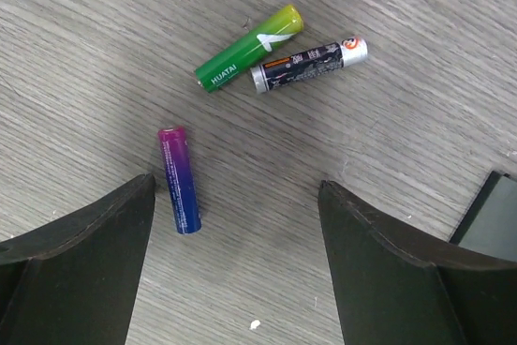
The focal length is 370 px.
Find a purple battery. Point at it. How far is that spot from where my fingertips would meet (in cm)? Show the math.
Where the fingertips would meet: at (235, 186), depth ≈ 14.9 cm
Purple battery: at (172, 138), depth ≈ 14.1 cm
Ahead = object depth − fingertip depth = 14.1 − 14.9 = -0.8 cm
Right of the fingertips ≈ -2.4 cm
Down from the fingertips ≈ -1.9 cm
Straight-line distance = √(ahead² + right² + down²) = √((-0.8)² + (-2.4)² + (-1.9)²) = 3.2 cm
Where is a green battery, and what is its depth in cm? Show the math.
Position in the image: (285, 24)
Opposite edges: (200, 84), (299, 14)
Size in the image = √((299 − 200)² + (84 − 14)²) = 121 px
Real size ≈ 4.2 cm
Depth = focal length × real size / size in the image = 370 × 4.2 / 121 = 12.8 cm
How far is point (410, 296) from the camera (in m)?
0.070
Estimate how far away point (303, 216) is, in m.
0.154
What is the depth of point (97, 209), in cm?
10.5
